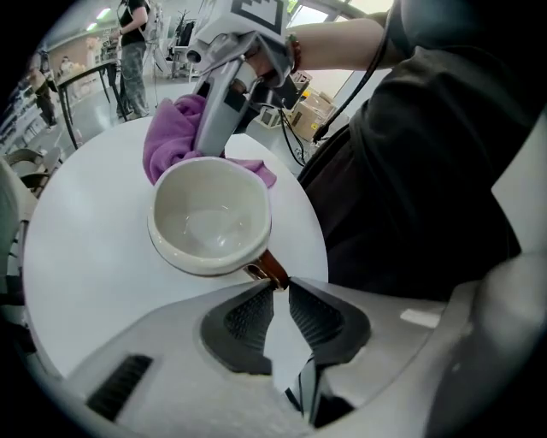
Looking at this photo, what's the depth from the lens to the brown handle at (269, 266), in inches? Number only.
4.2

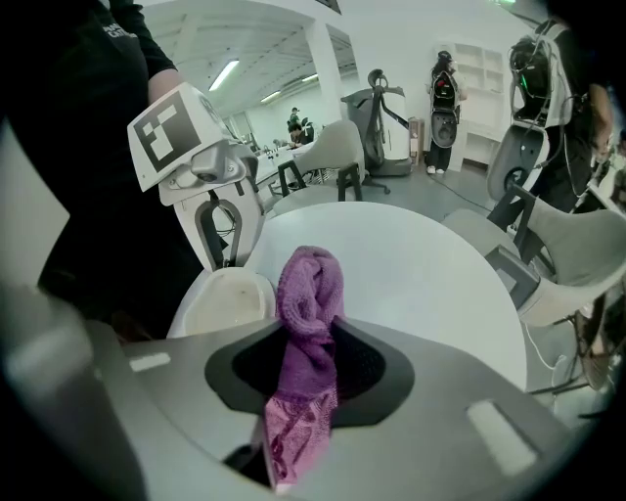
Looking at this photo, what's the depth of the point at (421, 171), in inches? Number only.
67.2

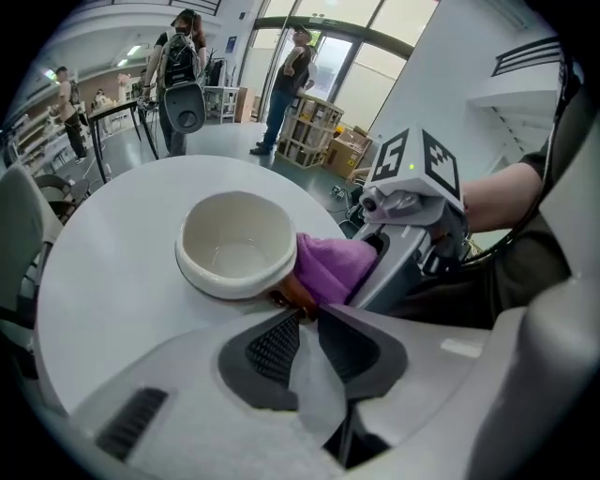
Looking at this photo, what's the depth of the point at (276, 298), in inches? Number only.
4.2

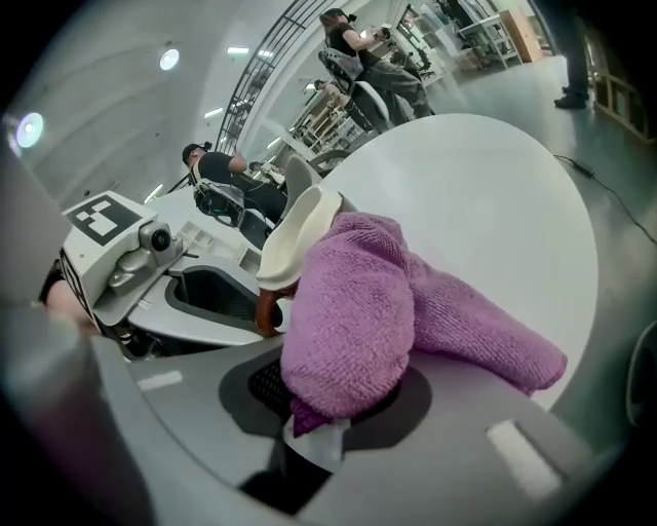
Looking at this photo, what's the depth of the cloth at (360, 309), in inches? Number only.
2.7

